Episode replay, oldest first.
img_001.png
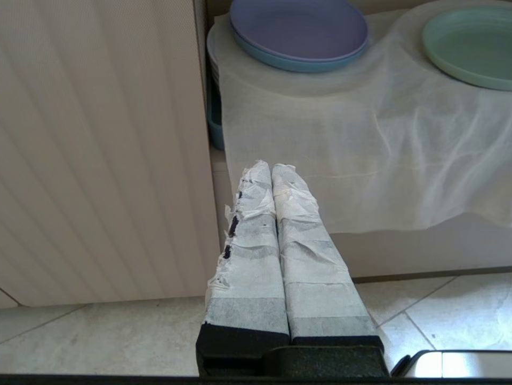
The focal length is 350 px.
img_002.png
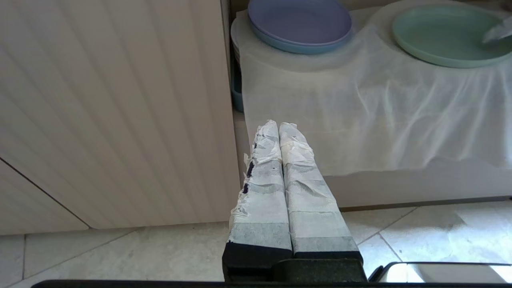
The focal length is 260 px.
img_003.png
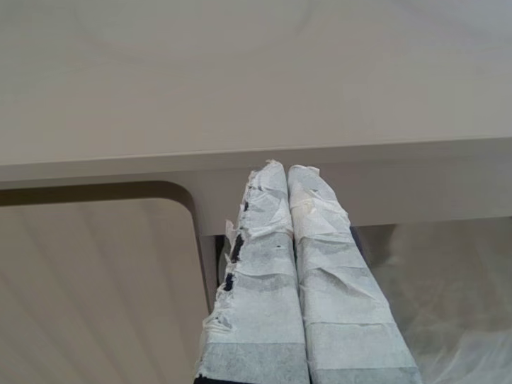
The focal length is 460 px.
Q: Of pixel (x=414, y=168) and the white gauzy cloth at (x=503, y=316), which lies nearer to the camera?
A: pixel (x=414, y=168)
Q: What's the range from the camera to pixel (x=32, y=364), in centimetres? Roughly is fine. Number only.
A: 50
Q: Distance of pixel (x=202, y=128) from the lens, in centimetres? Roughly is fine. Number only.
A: 30
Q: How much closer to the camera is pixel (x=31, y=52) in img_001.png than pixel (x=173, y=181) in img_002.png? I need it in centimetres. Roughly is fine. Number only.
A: 24
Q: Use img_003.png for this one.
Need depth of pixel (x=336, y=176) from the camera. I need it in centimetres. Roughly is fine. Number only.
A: 31
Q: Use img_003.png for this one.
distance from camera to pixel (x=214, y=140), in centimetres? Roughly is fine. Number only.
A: 30
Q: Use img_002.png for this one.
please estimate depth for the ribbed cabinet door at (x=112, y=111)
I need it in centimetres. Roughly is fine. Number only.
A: 38
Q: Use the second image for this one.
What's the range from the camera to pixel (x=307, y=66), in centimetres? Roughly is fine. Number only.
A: 43
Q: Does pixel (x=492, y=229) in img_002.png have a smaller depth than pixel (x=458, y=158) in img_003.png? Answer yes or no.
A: no
